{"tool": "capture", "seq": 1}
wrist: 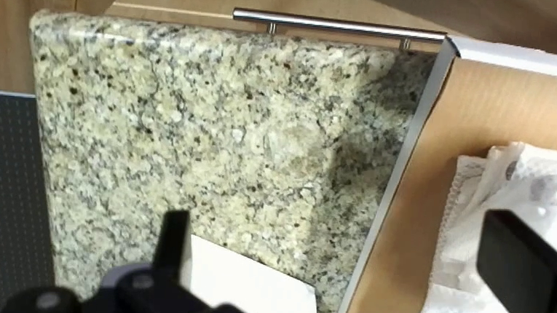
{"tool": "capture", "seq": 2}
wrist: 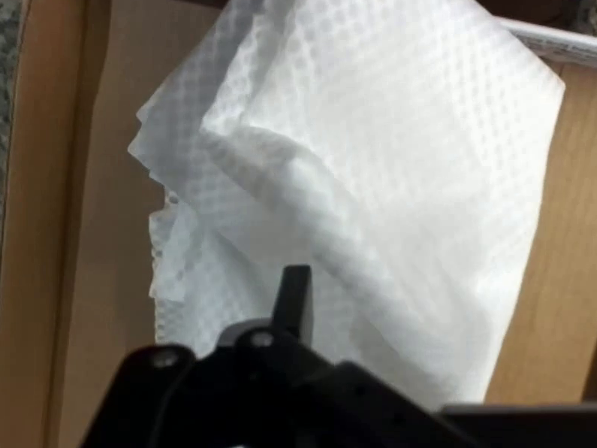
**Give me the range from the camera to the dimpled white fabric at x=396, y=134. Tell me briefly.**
Somewhere near 20.5 centimetres.

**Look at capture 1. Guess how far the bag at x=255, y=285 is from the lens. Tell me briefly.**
About 49.6 centimetres.

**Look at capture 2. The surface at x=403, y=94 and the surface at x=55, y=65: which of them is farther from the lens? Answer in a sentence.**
The surface at x=55, y=65, it's more distant.

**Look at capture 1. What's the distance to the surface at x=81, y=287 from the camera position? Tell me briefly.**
About 53.6 centimetres.

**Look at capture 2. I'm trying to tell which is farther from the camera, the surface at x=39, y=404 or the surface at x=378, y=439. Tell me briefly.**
The surface at x=39, y=404, I'd say.

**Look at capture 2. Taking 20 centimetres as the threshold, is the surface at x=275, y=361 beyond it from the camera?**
No

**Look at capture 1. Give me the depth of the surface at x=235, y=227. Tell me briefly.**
Estimated at 50.9 centimetres.

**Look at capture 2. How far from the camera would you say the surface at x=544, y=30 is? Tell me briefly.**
Around 22.8 centimetres.

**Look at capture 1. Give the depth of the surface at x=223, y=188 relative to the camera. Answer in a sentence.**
Its depth is about 48.7 centimetres.

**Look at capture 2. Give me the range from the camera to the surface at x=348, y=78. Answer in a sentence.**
The camera is 19.9 centimetres from the surface at x=348, y=78.

